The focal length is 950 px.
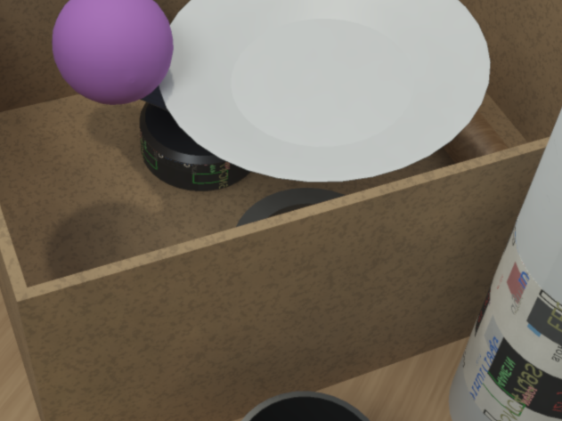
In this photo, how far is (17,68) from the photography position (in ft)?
2.212

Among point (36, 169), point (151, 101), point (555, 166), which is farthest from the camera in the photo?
point (36, 169)

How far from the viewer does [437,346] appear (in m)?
0.591

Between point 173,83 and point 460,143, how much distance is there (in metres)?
0.225

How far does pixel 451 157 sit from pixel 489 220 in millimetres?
202

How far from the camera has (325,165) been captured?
0.514 meters

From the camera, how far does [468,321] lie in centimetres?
58.3

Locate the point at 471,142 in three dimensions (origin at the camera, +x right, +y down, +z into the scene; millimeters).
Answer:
(133, -47, 664)

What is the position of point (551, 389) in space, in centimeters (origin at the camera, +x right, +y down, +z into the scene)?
(13.4, 8.8, 47.0)

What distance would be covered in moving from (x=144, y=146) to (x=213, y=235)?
248 mm

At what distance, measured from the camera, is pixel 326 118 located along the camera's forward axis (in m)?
0.551

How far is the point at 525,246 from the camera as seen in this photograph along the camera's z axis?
0.438 meters

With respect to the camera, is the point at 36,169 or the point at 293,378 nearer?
the point at 293,378

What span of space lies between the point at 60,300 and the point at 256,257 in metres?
0.091

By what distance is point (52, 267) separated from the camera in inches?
23.95

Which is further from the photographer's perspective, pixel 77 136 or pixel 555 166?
pixel 77 136

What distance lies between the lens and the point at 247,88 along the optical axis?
0.569 metres
